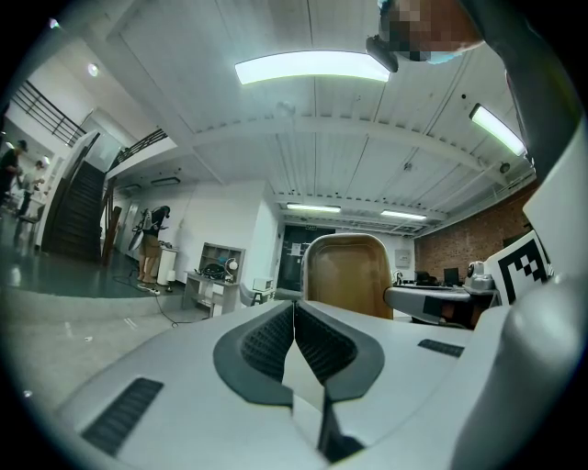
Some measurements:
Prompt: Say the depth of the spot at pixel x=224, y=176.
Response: 10.3 feet.

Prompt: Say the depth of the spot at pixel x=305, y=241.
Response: 17.7 feet.

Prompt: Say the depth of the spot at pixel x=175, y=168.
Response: 9.1 feet.

